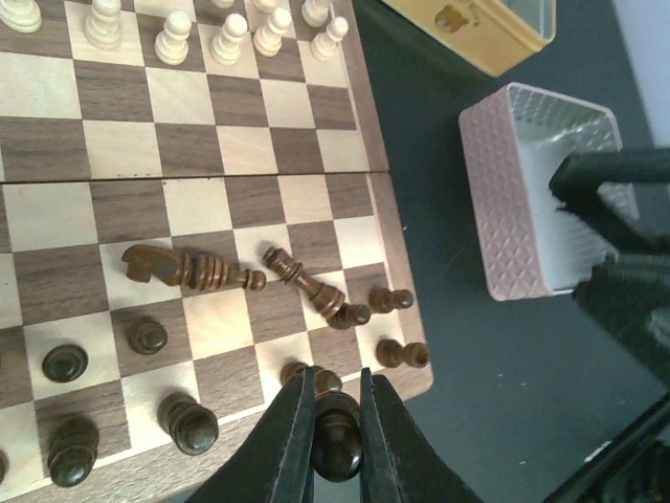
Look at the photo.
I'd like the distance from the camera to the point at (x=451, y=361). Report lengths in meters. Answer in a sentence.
From the lens, the point at (x=451, y=361) is about 0.306 m away.
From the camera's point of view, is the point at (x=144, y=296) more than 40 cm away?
no
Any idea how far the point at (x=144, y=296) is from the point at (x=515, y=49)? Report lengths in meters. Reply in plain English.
Straight-line distance, the point at (x=144, y=296) to the point at (x=515, y=49): 0.364 m.
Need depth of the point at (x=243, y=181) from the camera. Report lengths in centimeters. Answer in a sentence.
The point at (x=243, y=181) appears at a camera distance of 21.9 cm.
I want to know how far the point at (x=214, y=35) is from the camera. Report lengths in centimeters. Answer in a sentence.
The point at (x=214, y=35) is at a depth of 22.6 cm.
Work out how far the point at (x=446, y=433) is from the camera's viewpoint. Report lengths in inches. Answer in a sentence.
The point at (x=446, y=433) is at a depth of 11.5 in.
